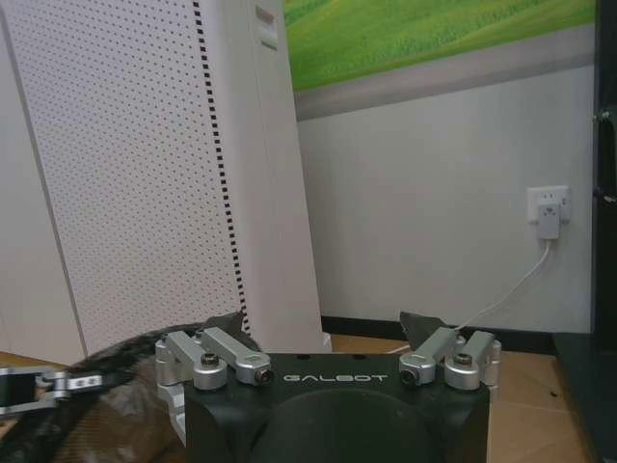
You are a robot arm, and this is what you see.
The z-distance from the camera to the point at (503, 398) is 82 centimetres.
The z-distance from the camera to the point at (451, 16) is 90 centimetres.
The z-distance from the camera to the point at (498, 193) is 94 centimetres.
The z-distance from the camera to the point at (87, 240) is 87 centimetres.
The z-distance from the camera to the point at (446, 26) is 91 centimetres.
